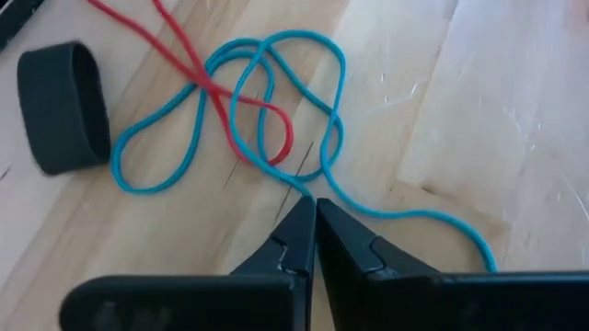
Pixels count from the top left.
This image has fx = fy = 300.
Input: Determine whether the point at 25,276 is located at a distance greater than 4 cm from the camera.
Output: yes
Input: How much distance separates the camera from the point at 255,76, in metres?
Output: 0.106 m
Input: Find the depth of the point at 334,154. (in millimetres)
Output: 97 mm
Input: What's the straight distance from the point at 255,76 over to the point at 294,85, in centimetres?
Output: 1.5 cm
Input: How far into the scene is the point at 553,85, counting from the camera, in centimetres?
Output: 9.7 cm
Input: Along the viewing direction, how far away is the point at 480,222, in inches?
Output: 3.5 in
